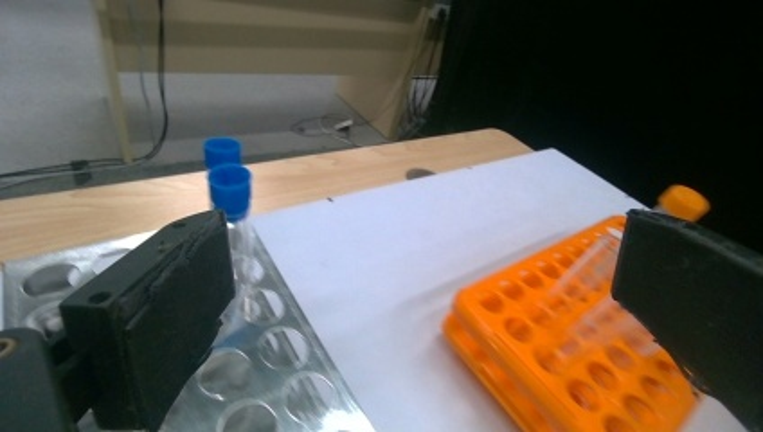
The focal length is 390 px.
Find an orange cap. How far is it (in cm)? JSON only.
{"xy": [682, 202], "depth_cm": 23.2}
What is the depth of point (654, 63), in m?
0.987
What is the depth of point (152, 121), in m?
1.492
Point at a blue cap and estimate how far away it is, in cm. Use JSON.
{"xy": [229, 177], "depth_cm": 15.3}
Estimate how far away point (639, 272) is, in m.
0.085
